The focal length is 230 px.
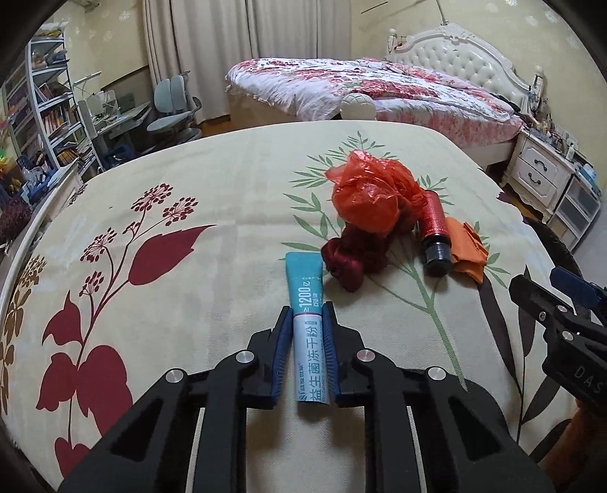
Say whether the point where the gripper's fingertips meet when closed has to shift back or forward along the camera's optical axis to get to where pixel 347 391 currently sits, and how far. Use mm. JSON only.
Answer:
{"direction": "back", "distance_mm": 65}

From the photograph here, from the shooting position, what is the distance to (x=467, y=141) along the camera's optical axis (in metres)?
0.814

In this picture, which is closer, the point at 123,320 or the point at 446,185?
the point at 123,320

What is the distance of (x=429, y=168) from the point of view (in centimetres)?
23.9

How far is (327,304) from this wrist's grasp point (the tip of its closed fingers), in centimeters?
1.7

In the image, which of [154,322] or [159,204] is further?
[159,204]

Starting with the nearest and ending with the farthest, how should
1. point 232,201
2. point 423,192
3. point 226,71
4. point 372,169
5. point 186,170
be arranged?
point 372,169 → point 423,192 → point 232,201 → point 186,170 → point 226,71

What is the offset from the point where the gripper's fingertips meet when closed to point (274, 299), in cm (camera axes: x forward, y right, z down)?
(0.7, -1.8, -0.8)

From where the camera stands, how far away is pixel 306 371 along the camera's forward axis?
0.325 feet

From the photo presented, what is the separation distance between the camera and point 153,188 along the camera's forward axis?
9.59 inches

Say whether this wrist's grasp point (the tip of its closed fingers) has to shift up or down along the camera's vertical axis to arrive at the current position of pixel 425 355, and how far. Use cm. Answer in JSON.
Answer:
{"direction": "down", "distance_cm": 2.1}

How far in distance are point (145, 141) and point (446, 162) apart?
2.851 m

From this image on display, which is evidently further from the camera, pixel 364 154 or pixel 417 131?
pixel 417 131

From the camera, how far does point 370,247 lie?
13.8 cm

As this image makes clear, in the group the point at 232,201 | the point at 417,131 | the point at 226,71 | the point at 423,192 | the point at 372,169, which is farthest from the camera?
the point at 226,71

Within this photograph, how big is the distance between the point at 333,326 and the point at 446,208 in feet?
0.552

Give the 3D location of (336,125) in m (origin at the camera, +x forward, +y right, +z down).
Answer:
(0.327, 0.050, -0.205)

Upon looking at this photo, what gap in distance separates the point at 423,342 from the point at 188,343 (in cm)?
13.7

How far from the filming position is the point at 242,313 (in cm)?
13.2

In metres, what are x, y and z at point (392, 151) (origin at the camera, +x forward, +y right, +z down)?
(0.264, 0.113, -0.133)

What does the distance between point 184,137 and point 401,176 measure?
2468 mm

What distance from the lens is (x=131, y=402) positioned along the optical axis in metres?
0.090

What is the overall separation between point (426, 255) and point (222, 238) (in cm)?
14.9

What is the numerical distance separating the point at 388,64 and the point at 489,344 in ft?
7.669

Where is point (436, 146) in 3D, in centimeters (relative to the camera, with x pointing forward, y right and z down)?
(29.0, 20.2, -16.7)

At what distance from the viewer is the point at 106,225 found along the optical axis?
0.204 meters

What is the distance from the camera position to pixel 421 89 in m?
0.672
